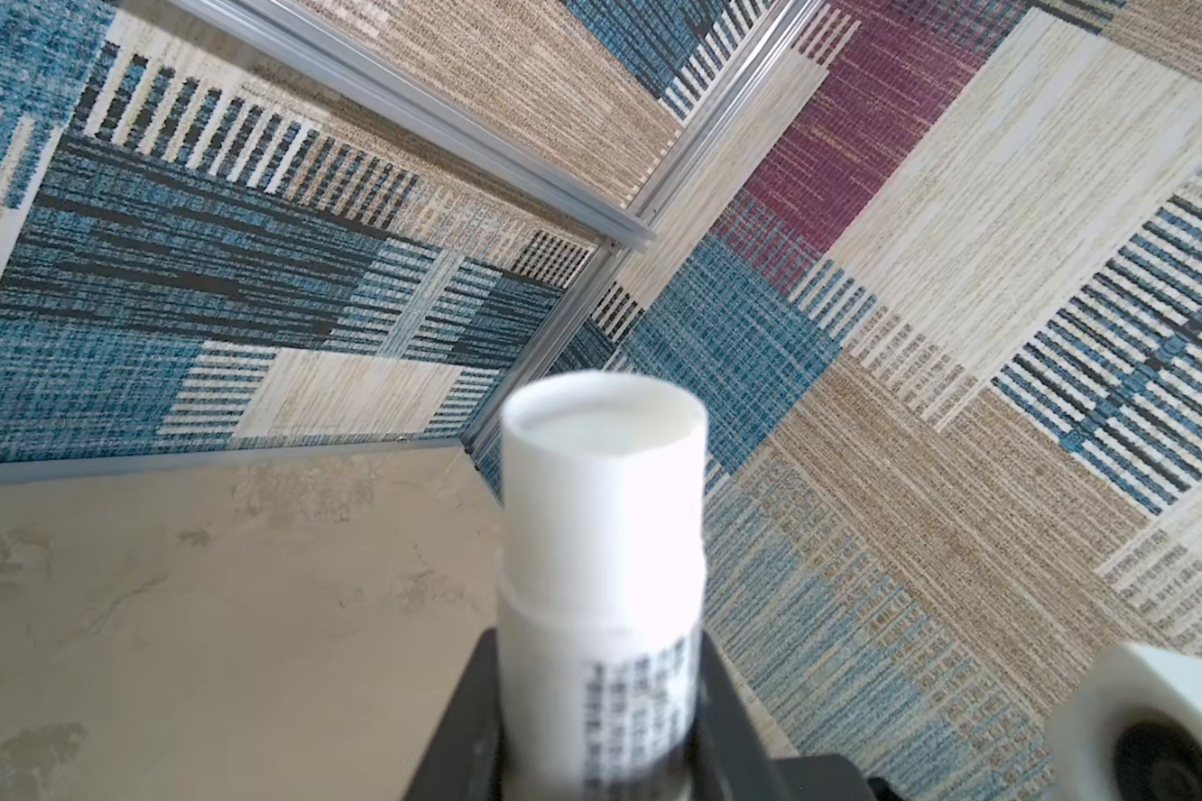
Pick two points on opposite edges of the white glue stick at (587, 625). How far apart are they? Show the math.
Real size: about 2.3 cm
Opposite edges: (498, 624), (698, 627)
Apparent size = sqrt((698 - 498)^2 + (627 - 624)^2) = 200 px
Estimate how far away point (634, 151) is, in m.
0.73
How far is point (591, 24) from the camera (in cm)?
56.8
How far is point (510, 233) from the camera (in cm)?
69.5
